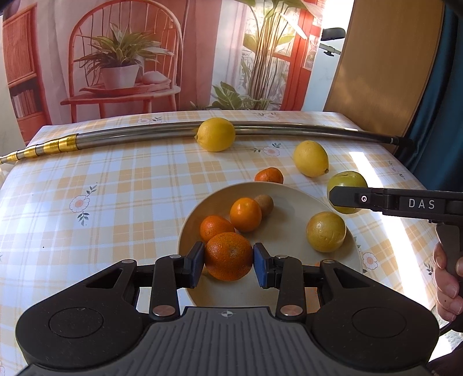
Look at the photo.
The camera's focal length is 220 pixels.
Give your best guess for how wide the smaller lemon located at <216, 132> is. (in inches) Reply in plain English. Answer: Roughly 2 in.
how far the orange fruit located at <229, 256> from the round orange located at <213, 225>
(in inches) Reply in plain English. Answer: That's roughly 3 in.
Which sits closer to the camera, the round orange located at <213, 225> or the orange fruit located at <229, 256>, in this frame? Reply in plain English. Answer: I'd say the orange fruit.
Between the smaller lemon located at <216, 132> and the green fruit located at <347, 178>, which is at greater depth? Reply in plain English. Answer: The smaller lemon is more distant.
